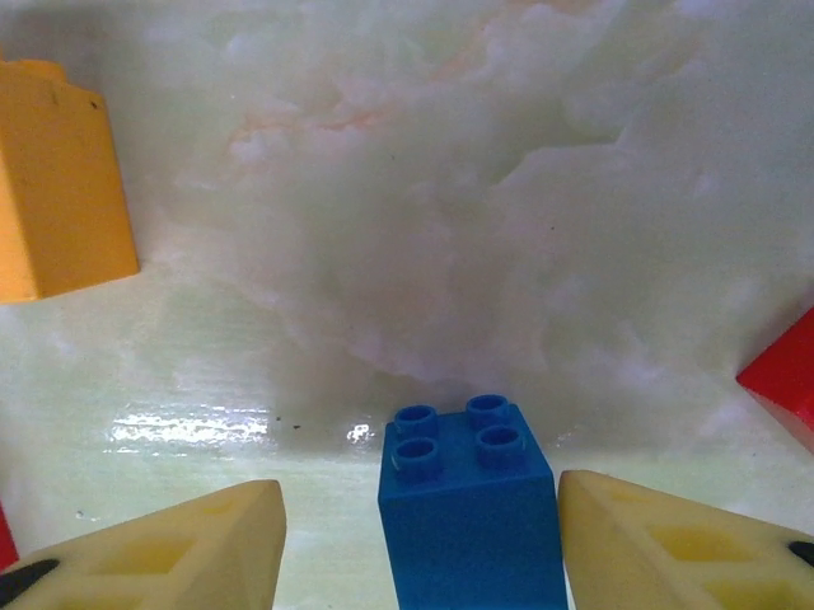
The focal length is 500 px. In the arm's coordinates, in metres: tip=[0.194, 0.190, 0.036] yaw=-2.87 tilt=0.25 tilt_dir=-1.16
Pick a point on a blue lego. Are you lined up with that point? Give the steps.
Blue lego: at (471, 535)
Going straight down, the gripper lands at: (419, 499)
Gap right in the image ≈ 0.010 m
Gap up in the image ≈ -0.003 m
Image right, in the arm's axes = (cos(yaw), sin(yaw)) = (cos(-2.87), sin(-2.87)) = (-0.963, -0.268)
Image up, in the arm's axes = (-sin(yaw), cos(yaw)) = (0.268, -0.963)
Move = gap right · image right + gap up · image up = 0.010 · (-0.963, -0.268) + (-0.003) · (0.268, -0.963) = (-0.010, 0.000) m
Goal = tip + move = (0.194, 0.190) + (-0.010, 0.000) = (0.184, 0.190) m
Length of the move = √((-0.010)² + 0.000²) = 0.010 m
Lined up (within 0.02 m)? 0.010 < 0.02, so yes
